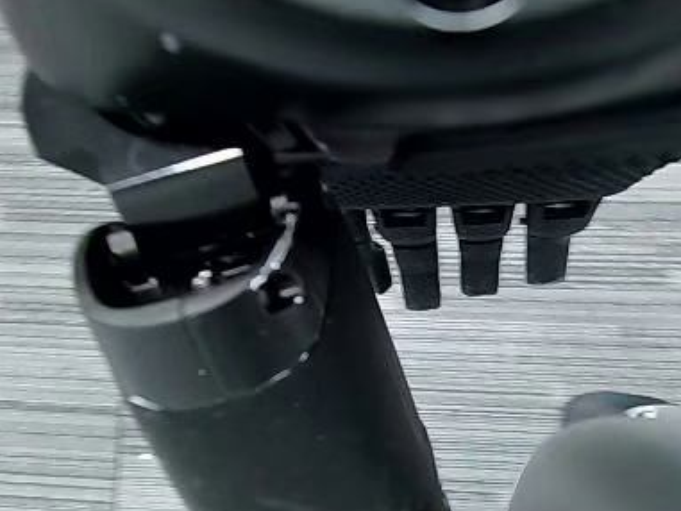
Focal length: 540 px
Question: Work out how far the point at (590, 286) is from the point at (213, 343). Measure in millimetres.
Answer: 567

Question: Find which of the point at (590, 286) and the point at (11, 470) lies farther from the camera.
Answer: point at (11, 470)

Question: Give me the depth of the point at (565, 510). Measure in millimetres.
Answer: 116

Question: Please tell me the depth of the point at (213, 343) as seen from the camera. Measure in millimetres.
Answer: 65

